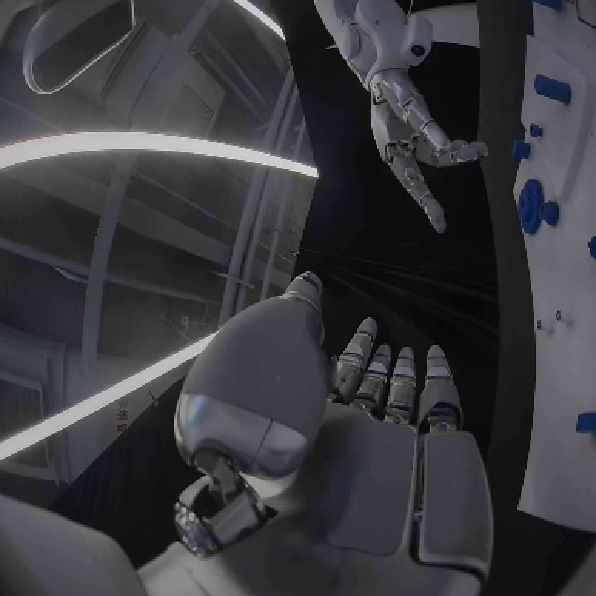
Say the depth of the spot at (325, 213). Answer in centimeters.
About 149.7 cm.
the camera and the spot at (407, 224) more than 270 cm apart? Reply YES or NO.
NO
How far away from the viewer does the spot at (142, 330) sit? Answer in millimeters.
Approximately 1858 mm.
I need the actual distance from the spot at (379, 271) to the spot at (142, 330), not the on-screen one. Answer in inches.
Looks like 90.5 in.
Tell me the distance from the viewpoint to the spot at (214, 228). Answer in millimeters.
Approximately 2156 mm.
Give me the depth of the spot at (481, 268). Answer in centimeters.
Roughly 83.1 cm from the viewpoint.
